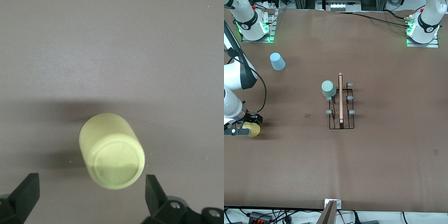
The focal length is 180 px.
To grab the yellow cup at (x=112, y=152), do I steer left or right?

right

Based on the wrist camera, what up or down move of the end effector aligns it with the yellow cup at (x=112, y=152) (inches)? Positive means up.

+0.8

Robot, how far forward along the gripper's axis is the yellow cup at (x=112, y=152) from your fingertips (inches)?

0.4

